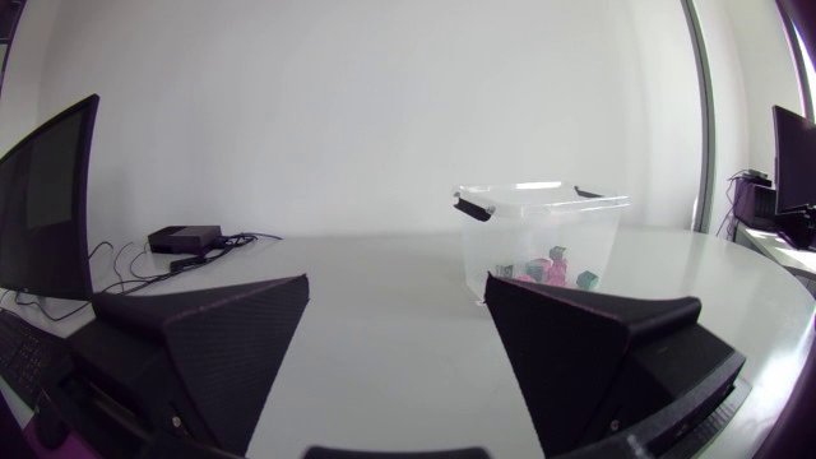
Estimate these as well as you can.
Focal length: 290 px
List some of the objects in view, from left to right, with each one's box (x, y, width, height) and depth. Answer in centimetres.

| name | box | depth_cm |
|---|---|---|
| black box | [148, 226, 74, 29] | 65.1 |
| clear plastic bin | [454, 182, 175, 118] | 35.6 |
| green block | [495, 264, 19, 14] | 38.7 |
| green block | [576, 270, 22, 21] | 41.0 |

